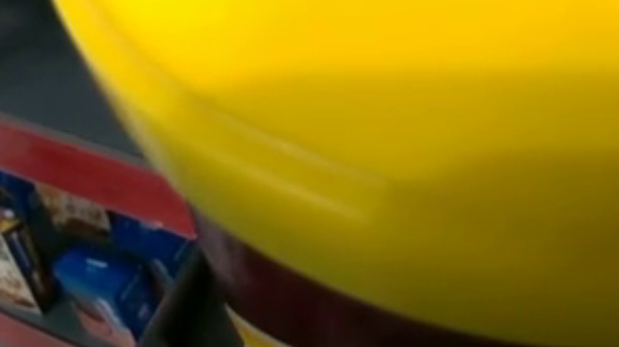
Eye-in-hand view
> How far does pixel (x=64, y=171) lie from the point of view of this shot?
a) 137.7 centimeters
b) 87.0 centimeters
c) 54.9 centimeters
c
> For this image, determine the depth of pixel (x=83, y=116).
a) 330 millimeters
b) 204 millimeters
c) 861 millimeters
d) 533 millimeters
d
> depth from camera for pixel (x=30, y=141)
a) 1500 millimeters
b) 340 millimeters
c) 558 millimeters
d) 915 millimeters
c
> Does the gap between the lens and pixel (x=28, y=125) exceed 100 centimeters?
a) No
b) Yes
a
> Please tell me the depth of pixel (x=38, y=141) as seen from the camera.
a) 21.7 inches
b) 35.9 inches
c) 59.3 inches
a
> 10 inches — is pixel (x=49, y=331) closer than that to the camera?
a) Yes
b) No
b
